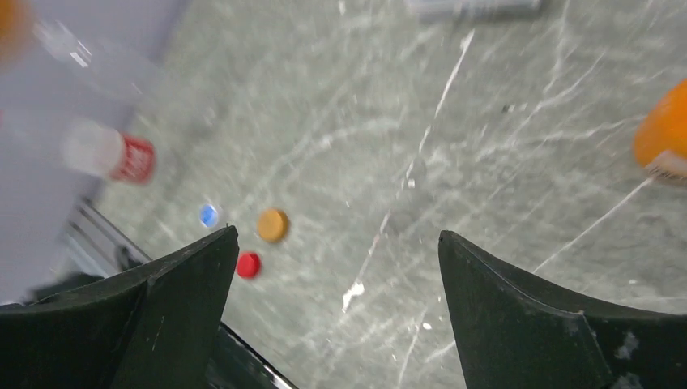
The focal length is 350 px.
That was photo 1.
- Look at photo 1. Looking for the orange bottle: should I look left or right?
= right
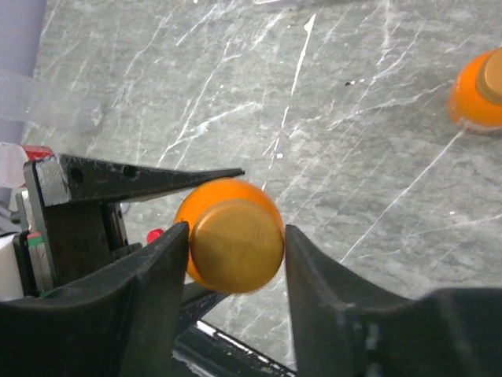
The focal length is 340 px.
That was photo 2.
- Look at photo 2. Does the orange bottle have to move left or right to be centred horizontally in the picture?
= left
